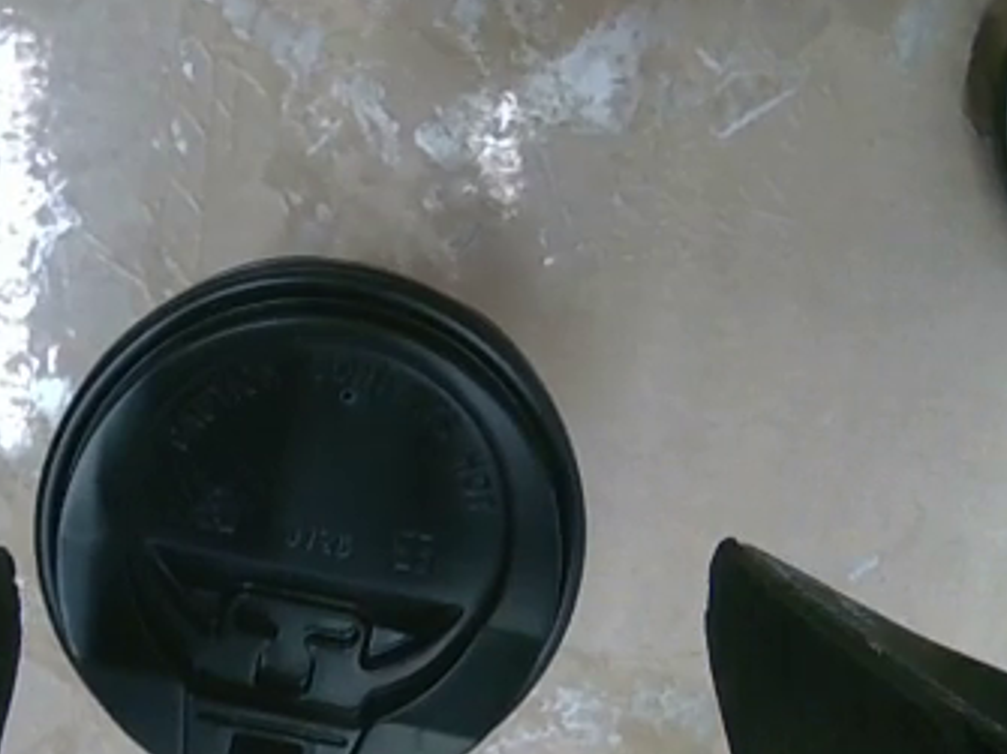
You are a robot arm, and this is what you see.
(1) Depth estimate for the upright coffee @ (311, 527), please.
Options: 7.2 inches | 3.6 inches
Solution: 7.2 inches
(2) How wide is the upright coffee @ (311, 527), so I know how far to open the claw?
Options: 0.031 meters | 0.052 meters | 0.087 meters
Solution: 0.087 meters
